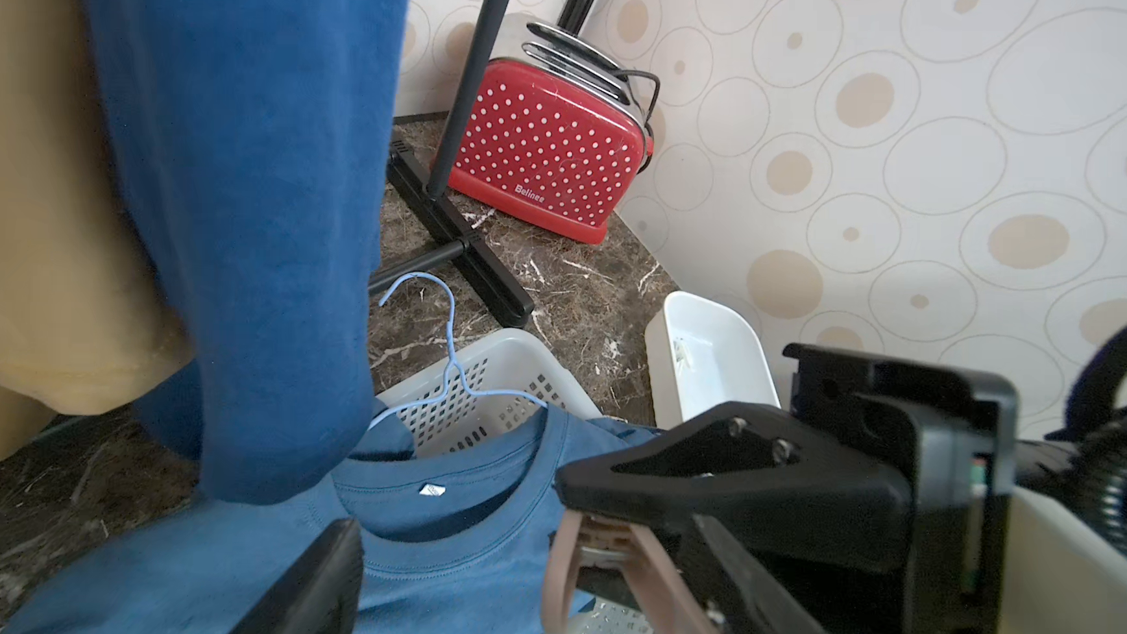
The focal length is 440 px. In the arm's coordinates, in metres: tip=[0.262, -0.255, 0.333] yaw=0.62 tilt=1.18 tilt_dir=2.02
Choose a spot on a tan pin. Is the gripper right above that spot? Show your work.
Tan pin: pixel (568, 572)
Going straight down, the gripper lands at: (371, 625)
Gap right in the picture ≈ 0.020 m
Gap up in the picture ≈ -0.002 m
Picture right, in the arm's axes = (cos(yaw), sin(yaw)) = (cos(0.62), sin(0.62)) = (0.814, 0.581)
Picture up, in the arm's axes = (-sin(yaw), cos(yaw)) = (-0.581, 0.814)
Move = gap right × picture right + gap up × picture up = 0.020 × (0.814, 0.581) + (-0.002) × (-0.581, 0.814) = (0.017, 0.010) m
Target = tip + move = (0.262, -0.255) + (0.017, 0.010) = (0.279, -0.245) m
Distance to move = √(0.017² + 0.010²) = 0.01972 m
Lined up (within 0.02 m)? 0.01972 < 0.02, so yes
